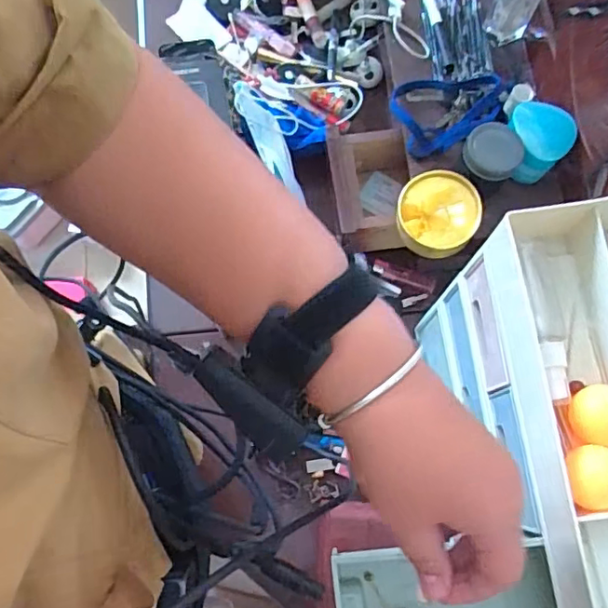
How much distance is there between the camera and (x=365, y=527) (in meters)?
0.500

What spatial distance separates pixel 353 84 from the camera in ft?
2.460

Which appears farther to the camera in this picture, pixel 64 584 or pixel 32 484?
pixel 64 584

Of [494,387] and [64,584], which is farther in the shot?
[494,387]

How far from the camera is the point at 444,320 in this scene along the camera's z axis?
0.558 meters

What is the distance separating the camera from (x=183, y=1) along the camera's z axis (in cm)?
80.9

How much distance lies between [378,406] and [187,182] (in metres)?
0.143

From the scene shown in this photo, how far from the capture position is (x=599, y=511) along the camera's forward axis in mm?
338

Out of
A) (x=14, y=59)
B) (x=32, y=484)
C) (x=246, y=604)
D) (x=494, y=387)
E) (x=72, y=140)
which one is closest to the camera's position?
(x=32, y=484)

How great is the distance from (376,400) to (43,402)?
144 millimetres

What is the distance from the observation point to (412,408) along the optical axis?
273 mm

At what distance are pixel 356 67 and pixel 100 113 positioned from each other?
0.569 metres

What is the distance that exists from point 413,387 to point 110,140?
18.4 centimetres

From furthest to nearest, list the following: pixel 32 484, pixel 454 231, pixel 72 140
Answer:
pixel 454 231 > pixel 72 140 > pixel 32 484

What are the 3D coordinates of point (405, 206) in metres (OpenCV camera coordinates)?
(0.103, -0.099, 0.582)

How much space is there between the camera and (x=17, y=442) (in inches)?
7.81

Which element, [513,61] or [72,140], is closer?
[72,140]

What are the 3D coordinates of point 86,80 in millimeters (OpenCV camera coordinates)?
(-96, -99, 255)

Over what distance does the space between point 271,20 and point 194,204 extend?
0.599 meters

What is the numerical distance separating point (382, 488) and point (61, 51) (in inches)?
9.63

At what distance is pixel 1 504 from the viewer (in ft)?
0.619

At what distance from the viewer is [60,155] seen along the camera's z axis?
26.4 centimetres

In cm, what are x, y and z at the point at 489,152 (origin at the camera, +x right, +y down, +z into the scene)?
(18.6, -15.2, 57.4)
